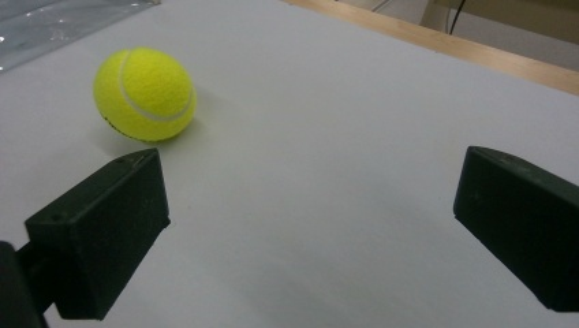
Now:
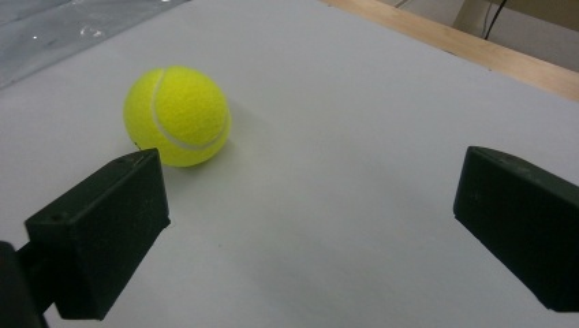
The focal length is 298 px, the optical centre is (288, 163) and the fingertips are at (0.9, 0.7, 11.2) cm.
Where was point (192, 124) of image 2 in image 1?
[157, 96]
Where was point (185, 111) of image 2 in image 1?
[150, 83]
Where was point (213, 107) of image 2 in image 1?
[178, 81]
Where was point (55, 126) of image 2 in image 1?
[28, 115]
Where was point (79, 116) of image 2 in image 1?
[52, 106]
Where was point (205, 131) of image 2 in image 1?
[171, 103]
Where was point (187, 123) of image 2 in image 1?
[153, 95]
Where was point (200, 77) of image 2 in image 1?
[164, 55]
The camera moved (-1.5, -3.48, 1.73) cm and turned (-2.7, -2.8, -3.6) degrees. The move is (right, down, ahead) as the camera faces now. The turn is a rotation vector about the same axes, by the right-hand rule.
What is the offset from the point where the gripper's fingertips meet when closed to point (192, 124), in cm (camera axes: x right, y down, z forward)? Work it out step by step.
Same point in image 1: (157, 96)
Lens distortion: small
Without the rotation = (157, 96) rotated by (2.7, 2.8, 3.6) degrees = (177, 75)
Disparity in y = 75 - 124 = -49 px
Pixels from centre = 75 - 163 = -88 px
Depth = (focal length * move down - pixels from centre * move ahead) / disparity = (298 * (-3.48) - (-88) * 1.73) / (-49) = (-1037.04 - (-152.24)) / (-49) = -884.8 / (-49) = 18.1 cm
Right of the camera = (x - centre x) * depth / focal length = (192 - 288) * 18.1 / 298 = -5.8 cm
Down from the camera = (y - centre y) * depth / focal length = (124 - 163) * 18.1 / 298 = -2.4 cm
Offset = (right, down, depth) - fingertips = (-5.8, -2.4, 18.1) - (0.9, 0.7, 11.2) = (-6.7, -3.1, 6.9) cm
Is that point where the fingertips would close? no
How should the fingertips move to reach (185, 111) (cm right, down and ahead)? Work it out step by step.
Same point in image 1: (150, 83)
Lens distortion: small
Without the rotation = (150, 83) rotated by (2.7, 2.8, 3.6) degrees = (171, 62)
Disparity in y = 62 - 111 = -49 px
Pixels from centre = 62 - 163 = -101 px
Depth = (focal length * move down - pixels from centre * move ahead) / disparity = (298 * (-3.48) - (-101) * 1.73) / (-49) = (-1037.04 - (-174.73)) / (-49) = -862.31 / (-49) = 17.6 cm
Right of the camera = (x - centre x) * depth / focal length = (185 - 288) * 17.6 / 298 = -6.1 cm
Down from the camera = (y - centre y) * depth / focal length = (111 - 163) * 17.6 / 298 = -3.1 cm
Offset = (right, down, depth) - fingertips = (-6.1, -3.1, 17.6) - (0.9, 0.7, 11.2) = (-7.0, -3.8, 6.4) cm
Is that point where the fingertips would close? no
